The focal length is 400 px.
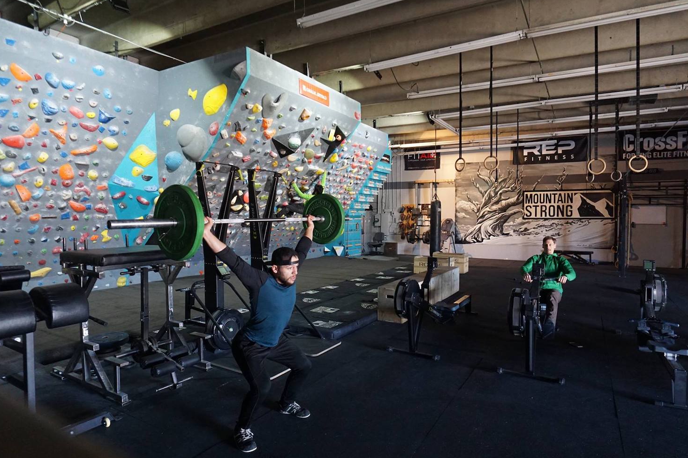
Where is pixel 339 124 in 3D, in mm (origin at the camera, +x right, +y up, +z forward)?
(-67, 1624, 6177)

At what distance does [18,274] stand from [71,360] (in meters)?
0.82

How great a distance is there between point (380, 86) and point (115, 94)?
4240 mm

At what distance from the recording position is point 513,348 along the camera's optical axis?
340 centimetres

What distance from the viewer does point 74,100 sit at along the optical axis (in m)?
3.91

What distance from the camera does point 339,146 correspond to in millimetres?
6637

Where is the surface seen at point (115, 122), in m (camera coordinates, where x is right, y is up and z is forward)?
(-2.47, 1.16, 4.37)

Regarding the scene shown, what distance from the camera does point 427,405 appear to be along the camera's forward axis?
2373 mm

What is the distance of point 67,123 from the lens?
398 cm

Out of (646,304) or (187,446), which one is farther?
(646,304)

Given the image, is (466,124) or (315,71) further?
(466,124)

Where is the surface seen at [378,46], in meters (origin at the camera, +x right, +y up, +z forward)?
(0.45, 2.39, 5.15)

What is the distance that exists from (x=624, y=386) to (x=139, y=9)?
19.2 ft

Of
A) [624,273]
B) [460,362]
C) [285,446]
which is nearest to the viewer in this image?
[285,446]

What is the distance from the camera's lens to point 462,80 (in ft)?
19.5

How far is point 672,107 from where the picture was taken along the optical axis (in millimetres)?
6788

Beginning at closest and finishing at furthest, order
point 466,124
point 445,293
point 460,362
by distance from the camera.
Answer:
point 460,362 → point 445,293 → point 466,124

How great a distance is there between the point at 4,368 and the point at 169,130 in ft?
9.65

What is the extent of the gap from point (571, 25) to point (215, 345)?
433cm

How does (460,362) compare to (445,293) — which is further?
(445,293)

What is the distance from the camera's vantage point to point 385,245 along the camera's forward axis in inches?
444

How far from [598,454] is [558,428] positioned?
239mm

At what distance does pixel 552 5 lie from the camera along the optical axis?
156 inches
